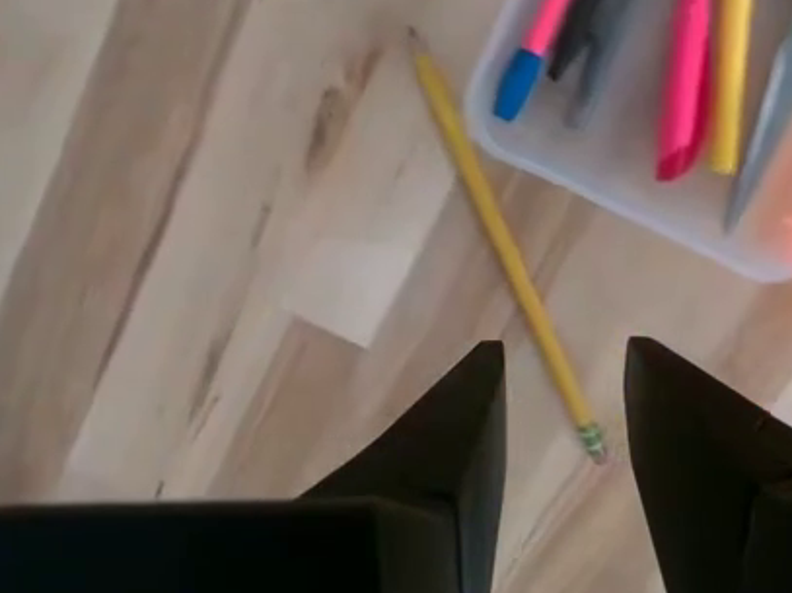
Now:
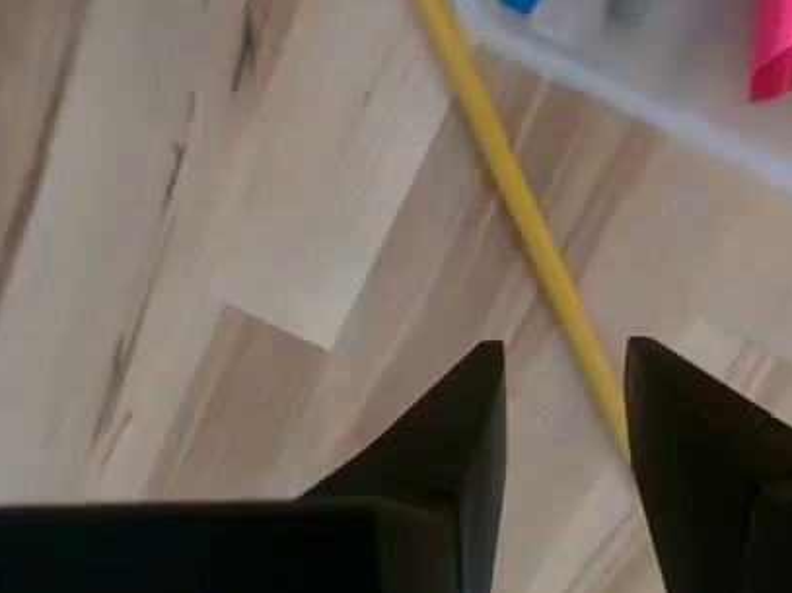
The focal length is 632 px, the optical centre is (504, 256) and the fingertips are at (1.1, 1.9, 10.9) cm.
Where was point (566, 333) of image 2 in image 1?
[536, 337]
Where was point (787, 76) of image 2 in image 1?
[680, 164]
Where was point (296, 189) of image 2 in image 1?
[348, 234]
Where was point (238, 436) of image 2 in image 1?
[297, 412]
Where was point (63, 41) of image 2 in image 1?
[189, 132]
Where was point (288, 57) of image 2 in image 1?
[346, 144]
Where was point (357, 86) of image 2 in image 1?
[393, 162]
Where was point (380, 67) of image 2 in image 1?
[409, 150]
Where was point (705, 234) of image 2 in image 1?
[627, 271]
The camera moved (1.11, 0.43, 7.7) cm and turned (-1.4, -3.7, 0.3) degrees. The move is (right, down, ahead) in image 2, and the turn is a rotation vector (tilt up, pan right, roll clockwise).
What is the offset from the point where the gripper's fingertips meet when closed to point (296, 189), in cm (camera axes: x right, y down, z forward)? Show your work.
Match in image 1: (348, 234)
Lens distortion: small
Without the rotation = (348, 234) rotated by (1.4, 3.7, -0.3) degrees = (390, 220)
Shift in x = 390 - 296 = 94 px
Pixels from centre = 390 - 504 = -114 px
Depth = (focal length * move right - pixels from centre * move ahead) / shift = (632 * 1.11 - (-114) * 7.7) / 94 = (701.52 - (-877.8)) / 94 = 1579.32 / 94 = 16.8 cm
Right of the camera = (x - centre x) * depth / focal length = (296 - 504) * 16.8 / 632 = -5.5 cm
Down from the camera = (y - centre y) * depth / focal length = (189 - 256) * 16.8 / 632 = -1.8 cm
From the fingertips = (right, down, depth) - fingertips = (-5.5, -1.8, 16.8) - (1.1, 1.9, 10.9) = (-6.6, -3.7, 5.9) cm
Between the fingers? no
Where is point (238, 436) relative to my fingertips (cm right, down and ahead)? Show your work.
Match in image 1: (297, 412)
Lens distortion: small
Without the rotation = (297, 412) rotated by (1.4, 3.7, -0.3) degrees = (343, 394)
Shift in x = 343 - 238 = 105 px
Pixels from centre = 343 - 504 = -161 px
Depth = (focal length * move right - pixels from centre * move ahead) / shift = (632 * 1.11 - (-161) * 7.7) / 105 = (701.52 - (-1239.7)) / 105 = 1941.22 / 105 = 18.5 cm
Right of the camera = (x - centre x) * depth / focal length = (238 - 504) * 18.5 / 632 = -7.8 cm
Down from the camera = (y - centre y) * depth / focal length = (436 - 256) * 18.5 / 632 = 5.3 cm
From the fingertips = (right, down, depth) - fingertips = (-7.8, 5.3, 18.5) - (1.1, 1.9, 10.9) = (-8.9, 3.4, 7.6) cm
Between the fingers? no
